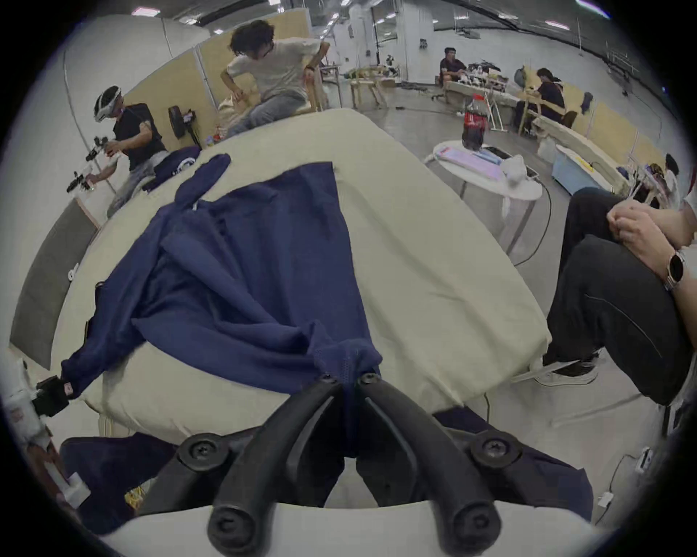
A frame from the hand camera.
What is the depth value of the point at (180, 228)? 27.8 cm
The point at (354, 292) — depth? 20.9 cm
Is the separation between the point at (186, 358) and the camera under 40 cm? Yes
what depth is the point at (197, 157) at 69.7 cm
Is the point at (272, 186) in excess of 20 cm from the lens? Yes
